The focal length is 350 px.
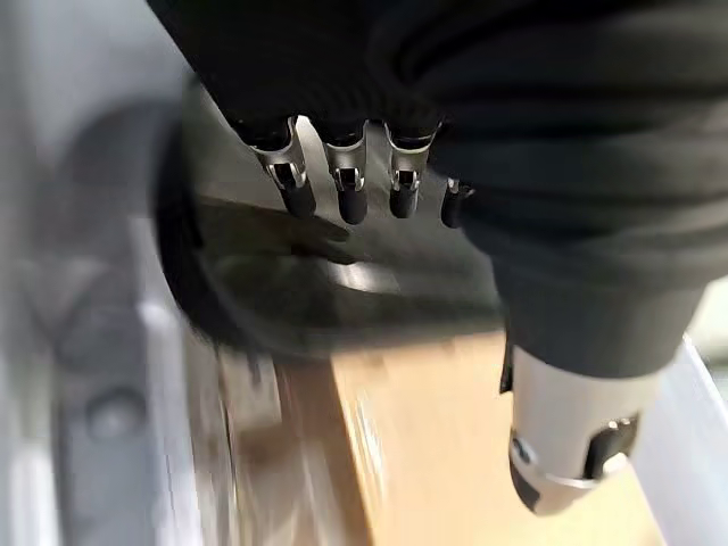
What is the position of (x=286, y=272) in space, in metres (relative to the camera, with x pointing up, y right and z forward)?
(0.012, -0.048, 0.197)

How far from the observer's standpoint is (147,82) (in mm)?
180

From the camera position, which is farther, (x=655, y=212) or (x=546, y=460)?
(x=546, y=460)

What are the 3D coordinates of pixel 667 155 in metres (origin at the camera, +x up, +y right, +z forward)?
(0.017, 0.036, 0.044)

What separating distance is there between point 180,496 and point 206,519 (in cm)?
1.8

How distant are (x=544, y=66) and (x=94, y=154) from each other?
23.1 centimetres

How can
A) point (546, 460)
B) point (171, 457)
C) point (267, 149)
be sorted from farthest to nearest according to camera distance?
1. point (171, 457)
2. point (267, 149)
3. point (546, 460)

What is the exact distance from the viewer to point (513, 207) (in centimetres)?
5.7

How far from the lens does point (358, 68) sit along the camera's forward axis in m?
0.064

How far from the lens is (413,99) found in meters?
0.066

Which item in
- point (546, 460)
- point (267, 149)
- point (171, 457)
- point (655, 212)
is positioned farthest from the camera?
point (171, 457)

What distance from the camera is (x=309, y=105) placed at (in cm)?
7.8

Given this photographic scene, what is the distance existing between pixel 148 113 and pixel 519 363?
0.215 m

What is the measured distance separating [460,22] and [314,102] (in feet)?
0.128

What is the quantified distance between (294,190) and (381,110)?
8.4 cm

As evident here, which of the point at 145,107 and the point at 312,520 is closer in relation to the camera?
the point at 312,520

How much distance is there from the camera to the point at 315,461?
0.145 m

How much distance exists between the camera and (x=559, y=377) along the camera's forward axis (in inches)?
2.54

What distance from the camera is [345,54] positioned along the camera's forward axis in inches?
2.40

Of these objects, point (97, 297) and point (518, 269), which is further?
point (97, 297)

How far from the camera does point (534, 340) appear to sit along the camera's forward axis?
0.065m

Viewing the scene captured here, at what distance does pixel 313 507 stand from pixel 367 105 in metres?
0.144

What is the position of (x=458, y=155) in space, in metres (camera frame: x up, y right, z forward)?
(0.023, 0.015, 0.060)
